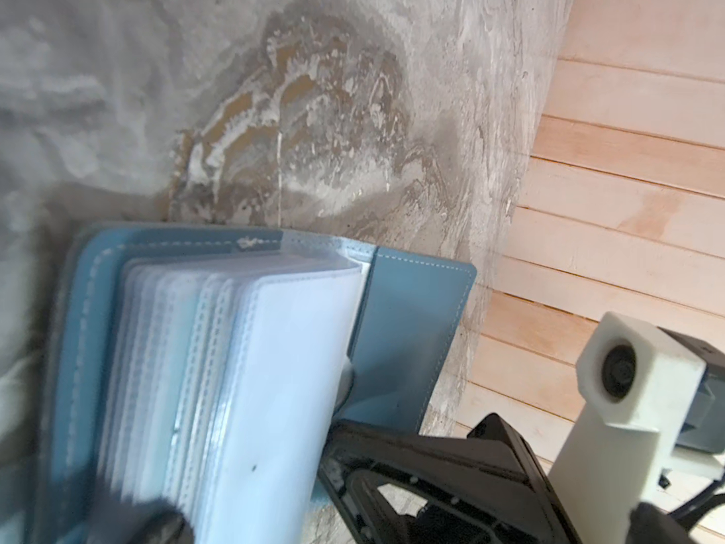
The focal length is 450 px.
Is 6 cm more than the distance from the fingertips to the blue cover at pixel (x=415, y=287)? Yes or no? no
